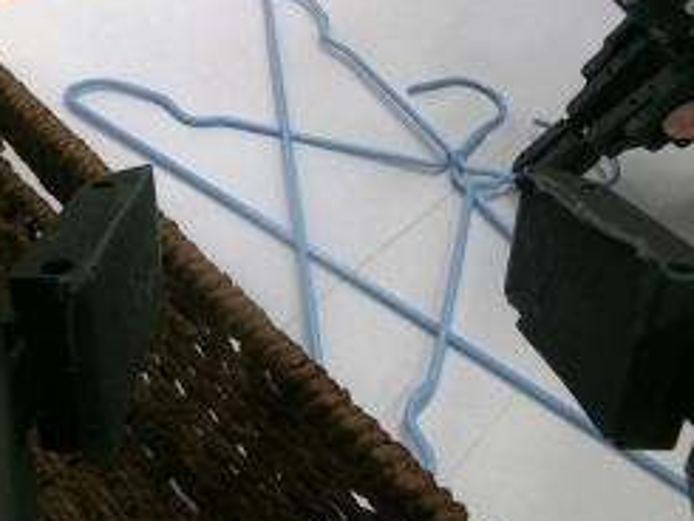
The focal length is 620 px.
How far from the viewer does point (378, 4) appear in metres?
0.466

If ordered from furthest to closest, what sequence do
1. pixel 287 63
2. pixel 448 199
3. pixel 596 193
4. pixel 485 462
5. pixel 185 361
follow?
pixel 287 63, pixel 448 199, pixel 485 462, pixel 185 361, pixel 596 193

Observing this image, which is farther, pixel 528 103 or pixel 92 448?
pixel 528 103

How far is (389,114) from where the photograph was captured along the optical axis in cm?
38.3

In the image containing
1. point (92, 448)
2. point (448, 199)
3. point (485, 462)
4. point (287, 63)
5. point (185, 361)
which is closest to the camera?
point (92, 448)

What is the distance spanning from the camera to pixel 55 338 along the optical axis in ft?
0.246

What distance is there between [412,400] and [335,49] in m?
0.257

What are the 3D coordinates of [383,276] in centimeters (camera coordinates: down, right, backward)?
(0.8, 1.7, -30.1)

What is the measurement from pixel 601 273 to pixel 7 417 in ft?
0.261

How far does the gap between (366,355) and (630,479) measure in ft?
0.388

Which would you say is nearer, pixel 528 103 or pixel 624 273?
pixel 624 273

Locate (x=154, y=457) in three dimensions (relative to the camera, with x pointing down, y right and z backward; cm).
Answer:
(7.2, -7.1, -21.9)

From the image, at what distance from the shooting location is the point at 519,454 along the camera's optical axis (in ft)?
0.841

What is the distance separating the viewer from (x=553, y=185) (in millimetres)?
108

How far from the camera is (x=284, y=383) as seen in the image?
0.429 ft

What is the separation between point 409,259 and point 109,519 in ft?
0.590

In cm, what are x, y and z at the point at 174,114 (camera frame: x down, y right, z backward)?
(-8.3, -9.8, -34.2)

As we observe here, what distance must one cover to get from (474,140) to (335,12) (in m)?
0.151

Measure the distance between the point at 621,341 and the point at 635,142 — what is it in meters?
0.254

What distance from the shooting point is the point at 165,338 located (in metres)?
0.168

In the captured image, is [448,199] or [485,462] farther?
[448,199]

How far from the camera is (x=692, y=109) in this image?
289 mm

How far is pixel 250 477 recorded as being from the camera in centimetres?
16.1
